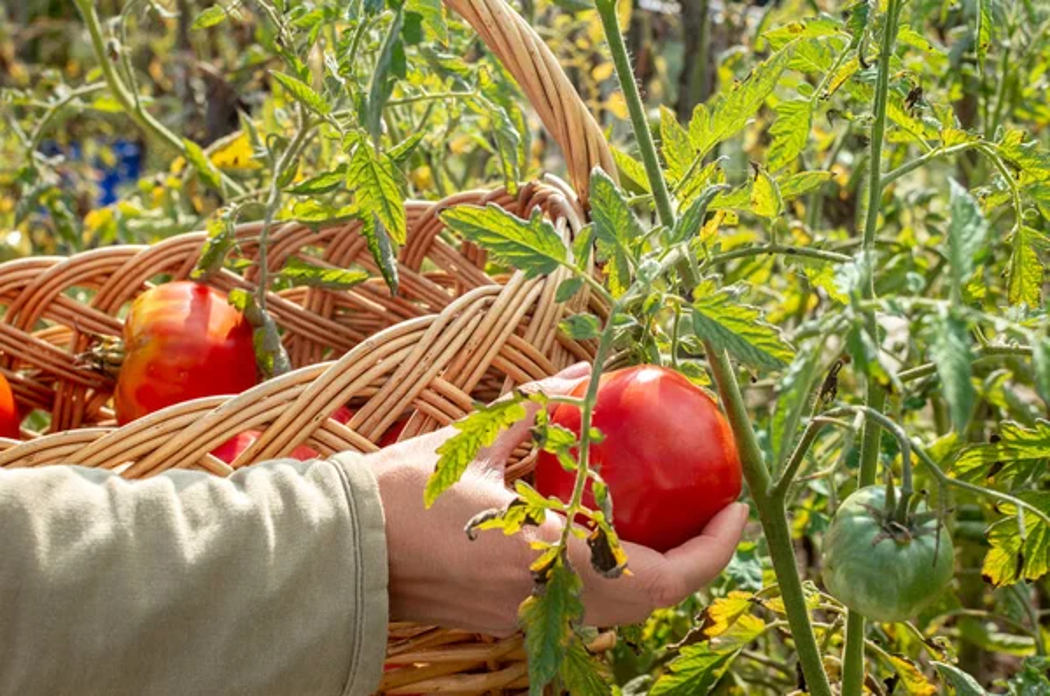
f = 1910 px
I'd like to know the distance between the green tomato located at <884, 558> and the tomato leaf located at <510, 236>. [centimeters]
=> I'd say 21.0 cm.
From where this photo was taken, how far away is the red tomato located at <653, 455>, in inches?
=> That's 34.6 in.
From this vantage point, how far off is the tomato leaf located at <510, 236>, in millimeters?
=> Close to 828 mm.
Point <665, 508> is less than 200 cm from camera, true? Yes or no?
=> Yes
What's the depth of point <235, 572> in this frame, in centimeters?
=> 86.2 cm or so.
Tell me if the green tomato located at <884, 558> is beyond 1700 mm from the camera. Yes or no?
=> No
